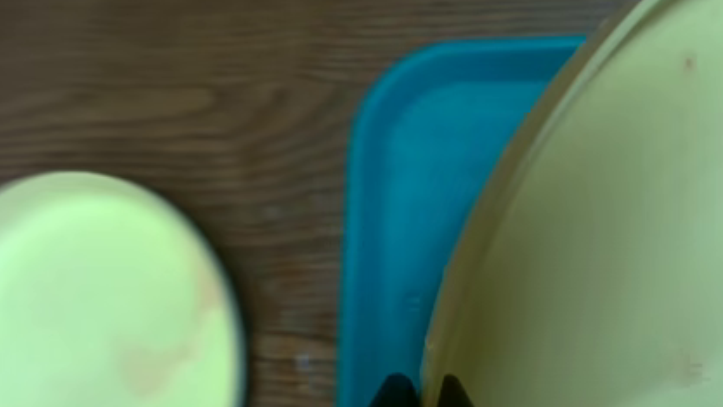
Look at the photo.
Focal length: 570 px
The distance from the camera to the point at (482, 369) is 3.9 inches.
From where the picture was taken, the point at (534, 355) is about 4.0 inches away.
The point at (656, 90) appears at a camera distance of 3.7 inches.
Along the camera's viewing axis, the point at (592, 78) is 3.5 inches out.
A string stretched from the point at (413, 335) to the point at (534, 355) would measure 6.1 inches.
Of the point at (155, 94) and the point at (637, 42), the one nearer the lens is the point at (637, 42).
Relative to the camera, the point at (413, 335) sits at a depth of 10.0 inches.
